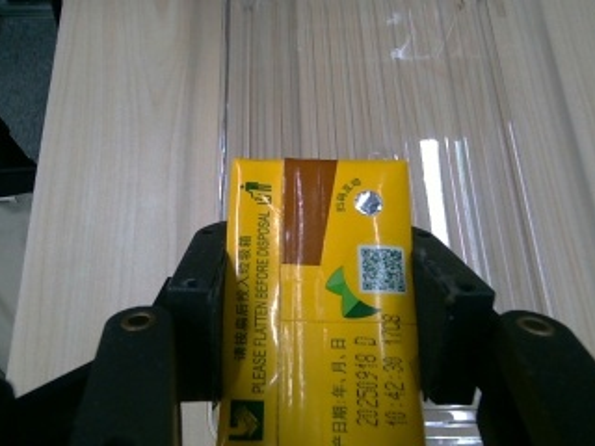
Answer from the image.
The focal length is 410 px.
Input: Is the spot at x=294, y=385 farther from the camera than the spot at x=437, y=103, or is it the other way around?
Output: the spot at x=437, y=103
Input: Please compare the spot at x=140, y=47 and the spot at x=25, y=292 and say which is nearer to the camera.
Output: the spot at x=25, y=292
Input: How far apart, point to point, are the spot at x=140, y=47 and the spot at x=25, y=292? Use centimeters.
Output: 16.4 cm
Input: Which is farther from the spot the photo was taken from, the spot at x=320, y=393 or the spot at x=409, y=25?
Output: the spot at x=409, y=25
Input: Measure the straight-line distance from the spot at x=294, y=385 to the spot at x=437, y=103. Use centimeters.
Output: 21.9 cm
